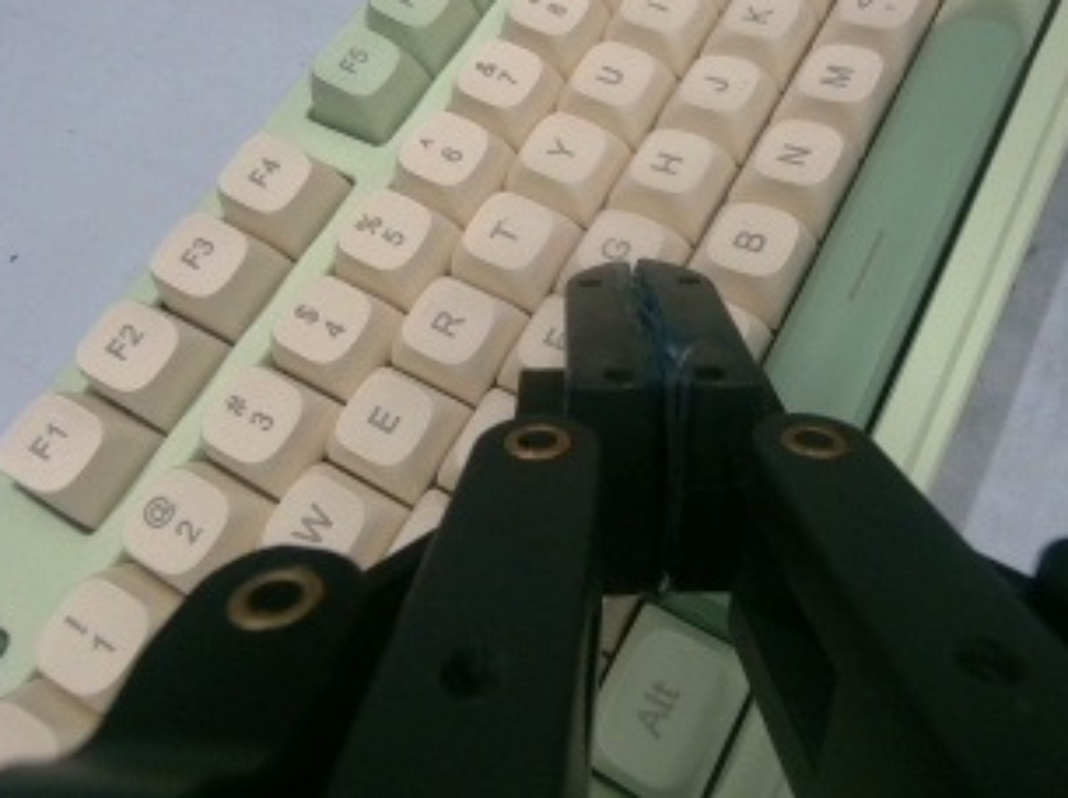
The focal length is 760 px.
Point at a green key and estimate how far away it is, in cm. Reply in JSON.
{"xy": [365, 85], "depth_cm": 14.3}
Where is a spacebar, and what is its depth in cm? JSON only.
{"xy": [852, 316], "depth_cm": 11.5}
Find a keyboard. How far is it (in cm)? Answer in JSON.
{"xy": [779, 124], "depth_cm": 13.1}
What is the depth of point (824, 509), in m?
0.064
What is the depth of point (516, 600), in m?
0.055
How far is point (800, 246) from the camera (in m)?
0.121
